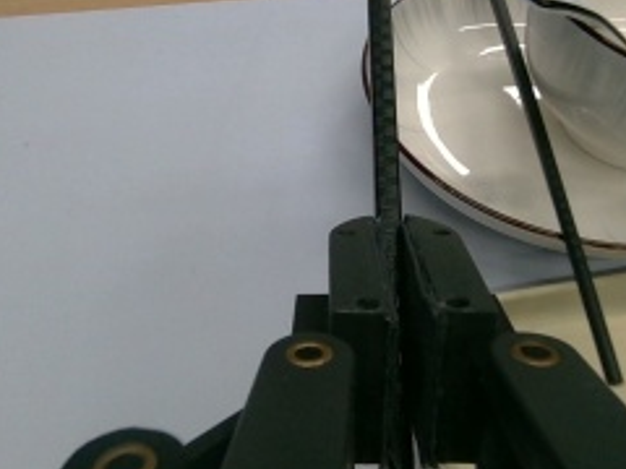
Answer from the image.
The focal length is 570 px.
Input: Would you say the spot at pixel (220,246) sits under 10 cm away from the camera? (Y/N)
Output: N
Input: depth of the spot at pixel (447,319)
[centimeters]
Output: The distance between the lens and the spot at pixel (447,319) is 7.5 cm.
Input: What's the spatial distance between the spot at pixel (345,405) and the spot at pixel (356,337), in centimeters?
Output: Measured in 3D, the distance from the spot at pixel (345,405) to the spot at pixel (356,337) is 1.7 cm.
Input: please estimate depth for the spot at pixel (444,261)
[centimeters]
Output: Judging by eye, the spot at pixel (444,261) is 8.9 cm from the camera.
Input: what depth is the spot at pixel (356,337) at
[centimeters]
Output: The distance between the camera and the spot at pixel (356,337) comes out to 7.8 cm.
